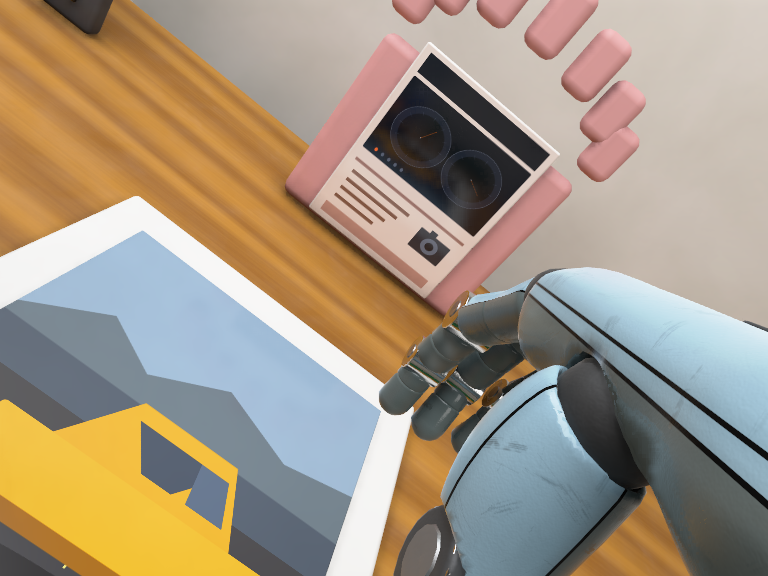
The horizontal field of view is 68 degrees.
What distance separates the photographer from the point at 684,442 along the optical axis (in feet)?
0.237

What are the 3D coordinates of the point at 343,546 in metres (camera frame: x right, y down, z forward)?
(-0.032, 0.202, 0.443)

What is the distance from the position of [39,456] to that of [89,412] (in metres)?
0.045

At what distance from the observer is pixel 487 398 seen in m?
0.242

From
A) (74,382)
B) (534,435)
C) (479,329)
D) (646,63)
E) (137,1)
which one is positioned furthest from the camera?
(137,1)

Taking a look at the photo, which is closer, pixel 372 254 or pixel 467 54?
pixel 372 254

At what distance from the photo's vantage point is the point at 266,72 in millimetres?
1106

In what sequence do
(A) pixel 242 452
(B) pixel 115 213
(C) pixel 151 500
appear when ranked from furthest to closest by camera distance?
(B) pixel 115 213
(A) pixel 242 452
(C) pixel 151 500

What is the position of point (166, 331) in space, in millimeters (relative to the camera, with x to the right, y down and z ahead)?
(-185, 37, 481)

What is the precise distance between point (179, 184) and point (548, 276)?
61.7 cm

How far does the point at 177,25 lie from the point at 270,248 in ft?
2.177

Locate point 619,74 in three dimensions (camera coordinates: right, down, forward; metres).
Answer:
(0.409, -0.371, 0.985)

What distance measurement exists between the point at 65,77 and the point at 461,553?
769mm

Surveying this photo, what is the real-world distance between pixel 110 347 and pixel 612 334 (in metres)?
0.418

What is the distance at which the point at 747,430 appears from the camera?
65 mm

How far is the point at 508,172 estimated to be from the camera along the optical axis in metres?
0.747

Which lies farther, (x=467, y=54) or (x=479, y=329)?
(x=467, y=54)

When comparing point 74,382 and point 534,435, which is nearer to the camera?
point 534,435

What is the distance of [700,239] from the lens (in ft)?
3.514

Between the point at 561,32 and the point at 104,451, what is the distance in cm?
64.4

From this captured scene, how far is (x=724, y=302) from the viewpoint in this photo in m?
1.111

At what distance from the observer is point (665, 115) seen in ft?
3.270

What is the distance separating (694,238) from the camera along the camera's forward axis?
107.3 centimetres
